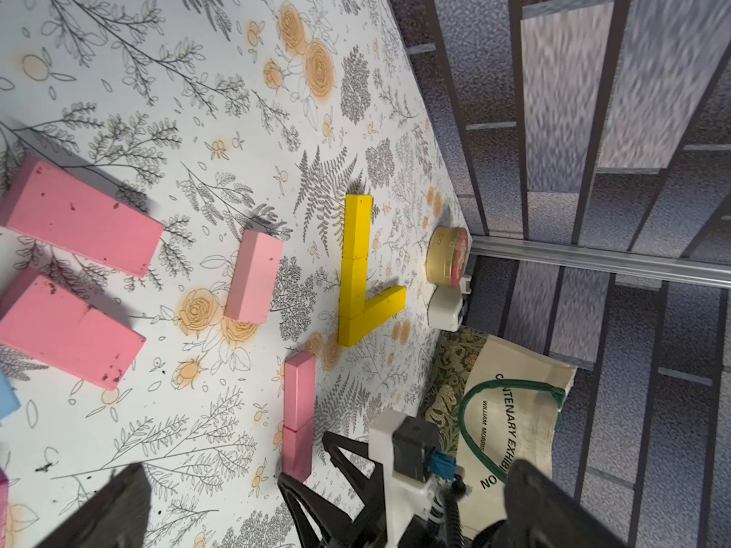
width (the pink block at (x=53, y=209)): 27 millimeters
